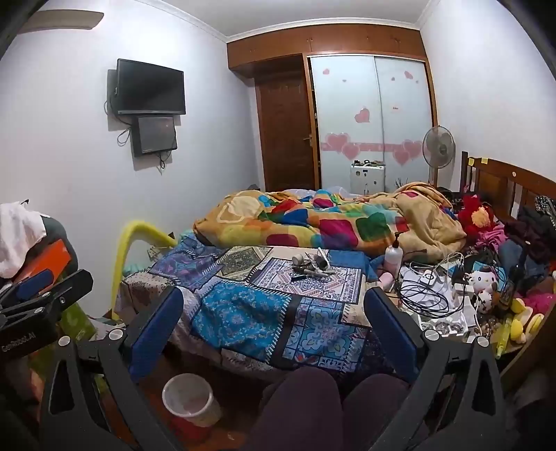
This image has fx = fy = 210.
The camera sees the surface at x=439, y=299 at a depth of 52.7 centimeters.
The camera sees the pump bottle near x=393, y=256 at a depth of 69.9 centimeters.
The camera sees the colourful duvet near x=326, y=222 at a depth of 90.7 centimeters.
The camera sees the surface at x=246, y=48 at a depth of 204.2 centimeters.
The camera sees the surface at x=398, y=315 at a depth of 8.8 centimeters.
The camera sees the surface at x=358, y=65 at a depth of 180.2 centimeters.
